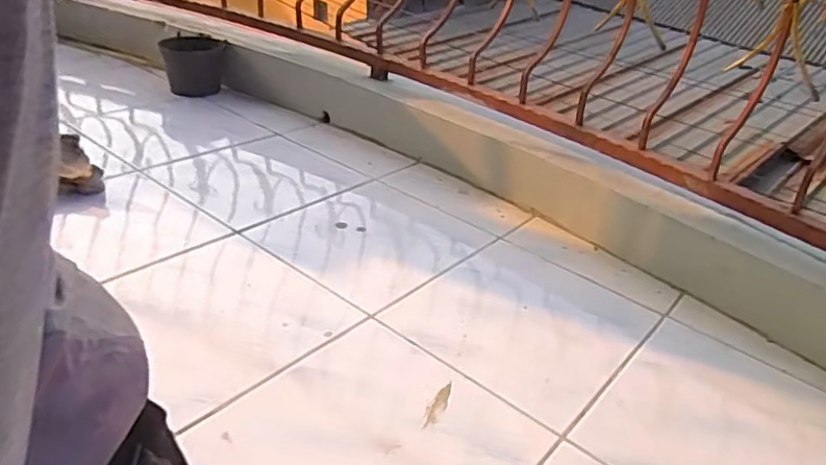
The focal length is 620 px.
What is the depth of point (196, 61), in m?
1.46
